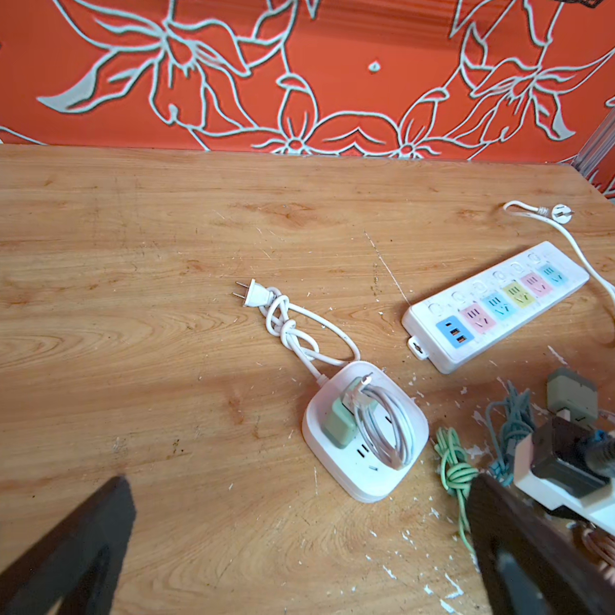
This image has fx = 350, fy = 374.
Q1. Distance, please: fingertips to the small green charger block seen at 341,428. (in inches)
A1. Estimated at 8.3 in.

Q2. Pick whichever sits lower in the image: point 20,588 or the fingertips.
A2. In the image, point 20,588 appears lower than the fingertips.

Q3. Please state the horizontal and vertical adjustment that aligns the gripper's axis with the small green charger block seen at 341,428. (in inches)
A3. The sideways and vertical offset from the gripper's axis to the small green charger block seen at 341,428 is 1.5 in right and 5.4 in down.

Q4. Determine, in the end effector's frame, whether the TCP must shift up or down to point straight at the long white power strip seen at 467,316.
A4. To aim directly at the long white power strip seen at 467,316, the end effector must shift, in its own frame, down.

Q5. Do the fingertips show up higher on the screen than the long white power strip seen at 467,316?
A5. No.

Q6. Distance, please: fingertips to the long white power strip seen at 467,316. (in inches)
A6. Estimated at 14.9 in.

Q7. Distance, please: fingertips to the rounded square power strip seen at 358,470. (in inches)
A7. Estimated at 8.8 in.

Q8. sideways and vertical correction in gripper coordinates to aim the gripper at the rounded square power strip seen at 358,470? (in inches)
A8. Move the gripper 2.1 in right and 6.6 in down.

